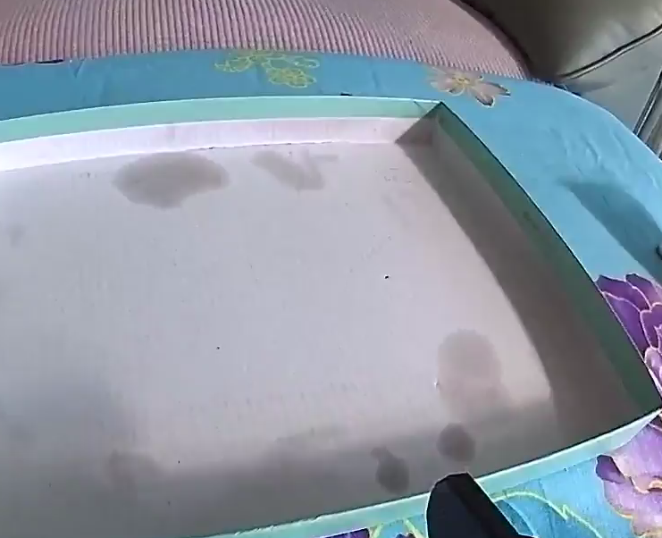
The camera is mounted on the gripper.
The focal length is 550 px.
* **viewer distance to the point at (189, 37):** 449mm.
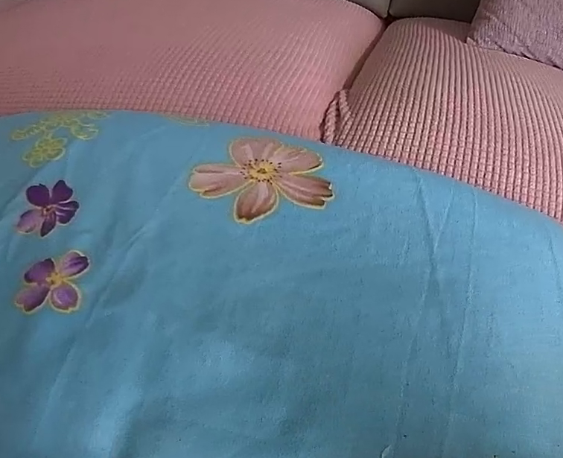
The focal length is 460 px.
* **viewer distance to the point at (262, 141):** 320mm.
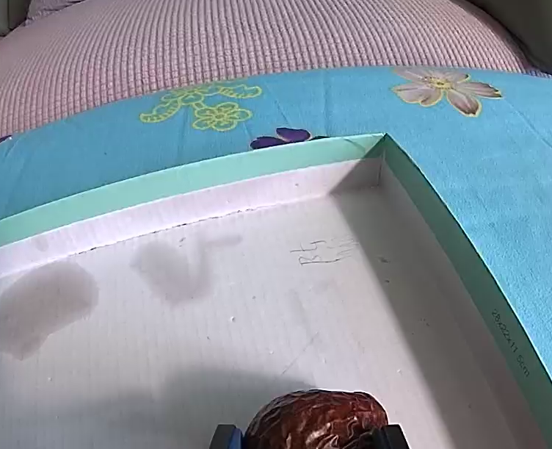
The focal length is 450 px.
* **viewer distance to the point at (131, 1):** 504mm.
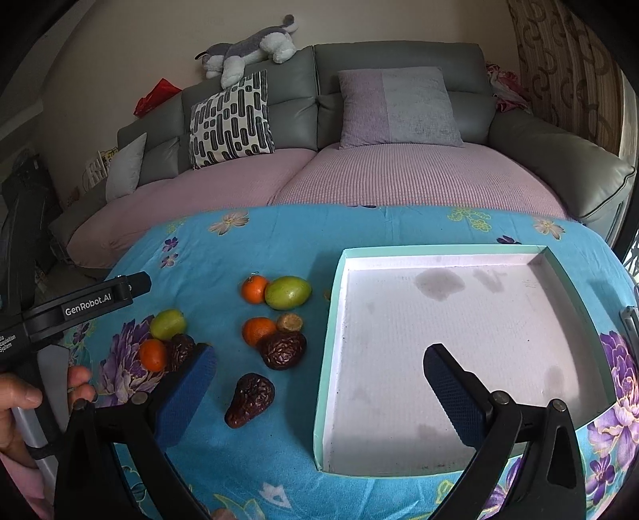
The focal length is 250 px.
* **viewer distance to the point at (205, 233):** 429mm.
